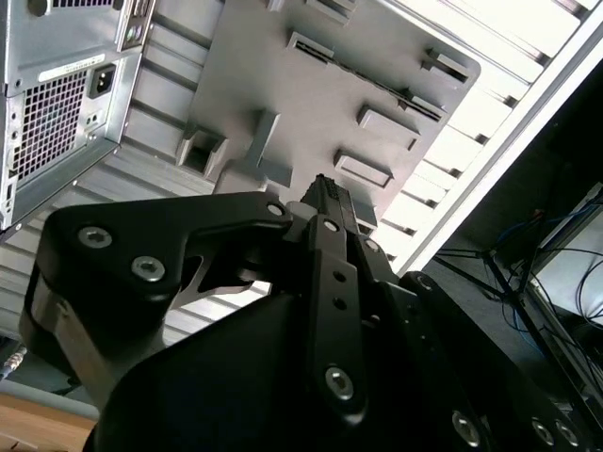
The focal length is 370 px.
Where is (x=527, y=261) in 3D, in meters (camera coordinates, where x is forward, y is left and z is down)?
(1.139, -0.698, 0.118)

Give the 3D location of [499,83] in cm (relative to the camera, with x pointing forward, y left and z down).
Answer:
(32.7, -17.6, -12.4)

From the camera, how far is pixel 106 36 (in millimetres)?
246

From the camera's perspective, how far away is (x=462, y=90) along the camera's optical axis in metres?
0.325

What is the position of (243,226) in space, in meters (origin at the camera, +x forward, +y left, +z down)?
(0.106, 0.016, 0.001)

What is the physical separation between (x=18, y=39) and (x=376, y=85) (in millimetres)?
250

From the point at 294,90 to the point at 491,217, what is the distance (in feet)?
4.099

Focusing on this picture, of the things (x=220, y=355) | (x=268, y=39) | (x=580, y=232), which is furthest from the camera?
(x=580, y=232)

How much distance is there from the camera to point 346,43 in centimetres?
30.9

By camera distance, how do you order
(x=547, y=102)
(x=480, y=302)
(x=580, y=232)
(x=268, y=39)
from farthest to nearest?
(x=480, y=302)
(x=580, y=232)
(x=547, y=102)
(x=268, y=39)

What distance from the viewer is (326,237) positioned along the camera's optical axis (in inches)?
4.58

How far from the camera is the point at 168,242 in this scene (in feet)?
0.279

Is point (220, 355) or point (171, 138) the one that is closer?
point (220, 355)

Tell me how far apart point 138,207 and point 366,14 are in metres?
0.279

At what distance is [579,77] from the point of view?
0.321 m

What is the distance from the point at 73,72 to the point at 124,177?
0.583 ft

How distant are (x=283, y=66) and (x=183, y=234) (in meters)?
0.270

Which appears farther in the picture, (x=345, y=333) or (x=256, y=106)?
(x=256, y=106)

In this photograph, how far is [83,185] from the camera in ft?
1.300

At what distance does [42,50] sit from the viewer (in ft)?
0.623

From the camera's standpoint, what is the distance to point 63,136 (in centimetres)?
27.9

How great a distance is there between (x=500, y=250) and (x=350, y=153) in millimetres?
1228
